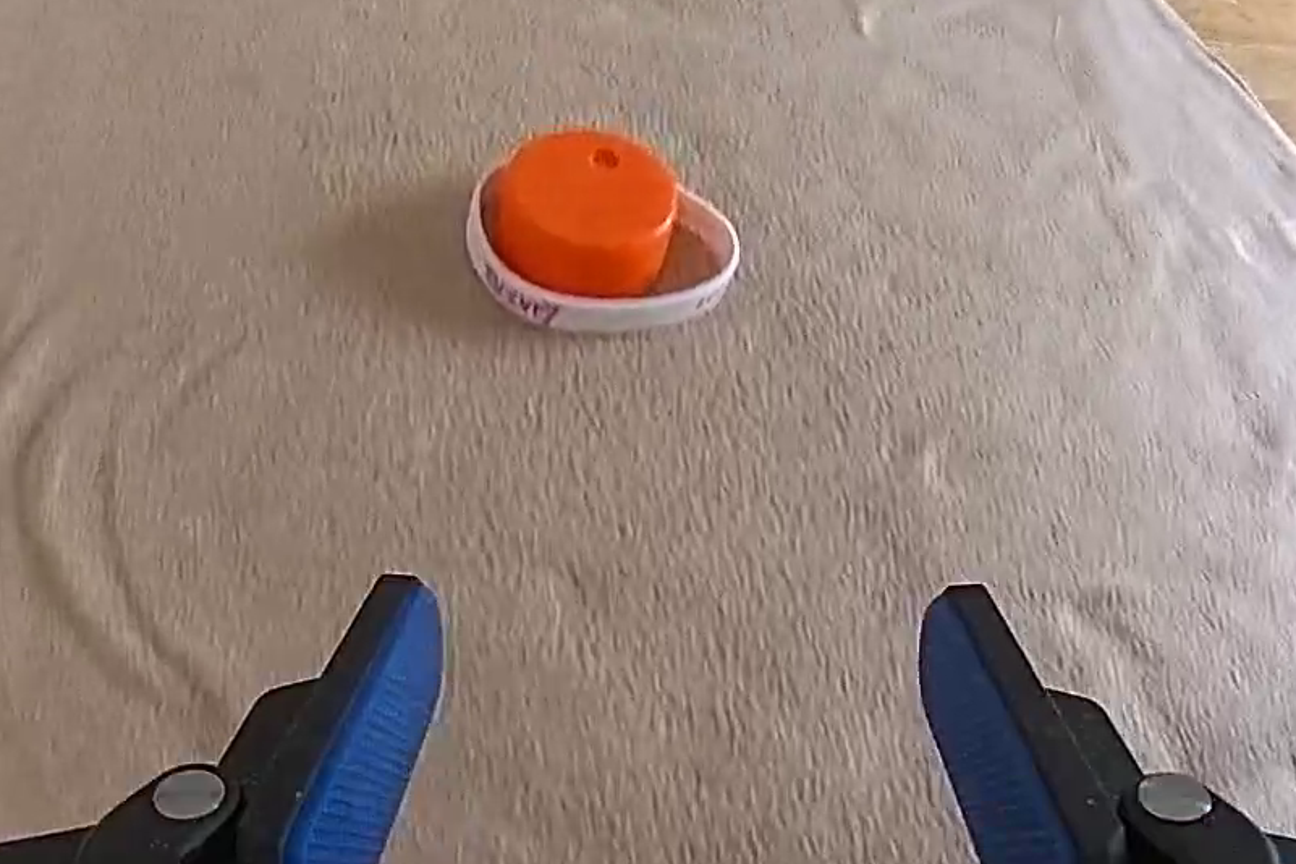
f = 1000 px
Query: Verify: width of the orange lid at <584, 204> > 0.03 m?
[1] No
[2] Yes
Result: [2]
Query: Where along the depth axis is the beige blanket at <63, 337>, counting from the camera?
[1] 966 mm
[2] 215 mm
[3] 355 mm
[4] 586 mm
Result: [2]
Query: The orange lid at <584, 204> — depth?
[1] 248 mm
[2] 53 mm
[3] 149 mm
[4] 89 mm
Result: [1]
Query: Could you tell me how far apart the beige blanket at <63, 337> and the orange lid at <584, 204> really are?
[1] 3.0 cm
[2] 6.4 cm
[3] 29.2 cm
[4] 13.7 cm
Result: [4]
